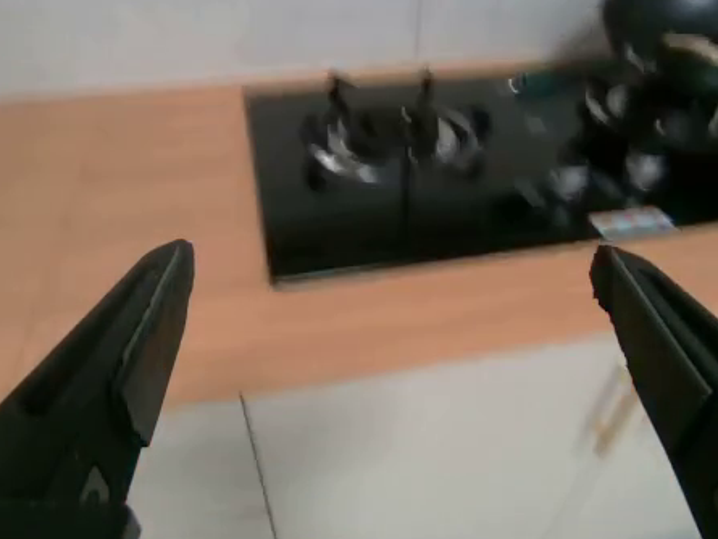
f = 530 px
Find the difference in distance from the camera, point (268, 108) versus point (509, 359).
about 0.272 metres

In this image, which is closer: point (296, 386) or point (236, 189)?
point (296, 386)

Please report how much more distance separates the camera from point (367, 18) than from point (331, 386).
about 0.392 metres

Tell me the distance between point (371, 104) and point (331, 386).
about 0.411 metres

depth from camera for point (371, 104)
about 0.668 metres

